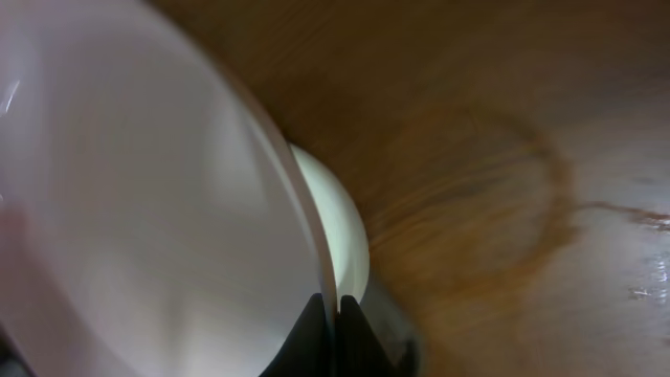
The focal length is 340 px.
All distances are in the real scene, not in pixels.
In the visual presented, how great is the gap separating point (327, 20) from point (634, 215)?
264 mm

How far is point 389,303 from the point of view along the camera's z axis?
11.81 inches

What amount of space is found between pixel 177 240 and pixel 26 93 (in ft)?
0.241

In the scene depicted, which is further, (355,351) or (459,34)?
(459,34)

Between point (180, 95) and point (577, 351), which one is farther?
point (577, 351)

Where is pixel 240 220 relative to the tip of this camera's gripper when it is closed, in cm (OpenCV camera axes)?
(-2.9, -2.4, 1.3)

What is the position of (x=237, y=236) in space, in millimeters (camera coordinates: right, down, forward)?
(-31, 16, 110)

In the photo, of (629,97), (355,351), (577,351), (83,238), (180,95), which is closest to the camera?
(355,351)

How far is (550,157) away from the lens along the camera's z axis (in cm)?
24.1

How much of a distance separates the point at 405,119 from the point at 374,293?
0.154 meters

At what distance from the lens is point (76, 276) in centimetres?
13.0

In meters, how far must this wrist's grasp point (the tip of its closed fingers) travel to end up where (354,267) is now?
0.196

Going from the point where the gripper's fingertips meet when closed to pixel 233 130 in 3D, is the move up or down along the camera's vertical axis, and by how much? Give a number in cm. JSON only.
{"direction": "up", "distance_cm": 5.2}

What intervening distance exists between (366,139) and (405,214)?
0.069 metres

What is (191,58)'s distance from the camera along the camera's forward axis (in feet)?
0.320

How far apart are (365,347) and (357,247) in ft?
0.744

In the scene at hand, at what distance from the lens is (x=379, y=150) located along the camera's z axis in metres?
0.277

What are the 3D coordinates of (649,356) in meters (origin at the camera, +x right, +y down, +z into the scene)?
(0.232, 0.124, 0.247)

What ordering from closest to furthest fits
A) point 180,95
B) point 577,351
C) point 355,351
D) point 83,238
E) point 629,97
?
point 355,351 → point 180,95 → point 83,238 → point 629,97 → point 577,351

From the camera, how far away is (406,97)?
26.3 cm

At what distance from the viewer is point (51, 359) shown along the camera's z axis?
13.0 centimetres

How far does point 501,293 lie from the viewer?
270 mm

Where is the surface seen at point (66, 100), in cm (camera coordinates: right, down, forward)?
(-9.0, -3.0, 11.4)

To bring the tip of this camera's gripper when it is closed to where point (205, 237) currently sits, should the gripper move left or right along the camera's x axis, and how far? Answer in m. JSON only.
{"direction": "left", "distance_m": 0.042}

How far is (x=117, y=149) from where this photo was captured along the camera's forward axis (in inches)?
4.49

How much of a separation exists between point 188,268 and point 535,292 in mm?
259

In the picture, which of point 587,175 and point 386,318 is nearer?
point 587,175
